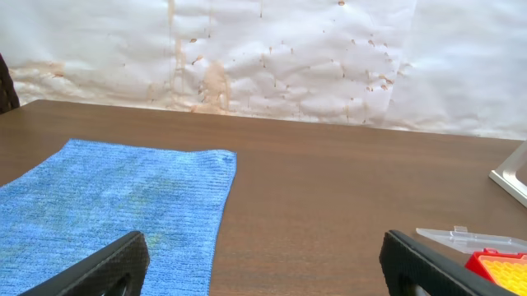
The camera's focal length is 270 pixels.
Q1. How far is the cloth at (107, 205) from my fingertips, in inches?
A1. 12 inches, roughly.

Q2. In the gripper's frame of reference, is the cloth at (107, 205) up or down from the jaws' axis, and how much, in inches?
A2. For the arm to point straight at the cloth at (107, 205), its up/down shift in the gripper frame is 6 inches down.

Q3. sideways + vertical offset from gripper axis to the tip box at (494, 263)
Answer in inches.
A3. In the end effector's frame, pointing the fingers straight at the tip box at (494, 263) calls for a shift of 8 inches to the right and 5 inches down.

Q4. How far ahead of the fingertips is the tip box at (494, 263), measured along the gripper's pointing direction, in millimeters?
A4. About 109 millimeters along the axis.

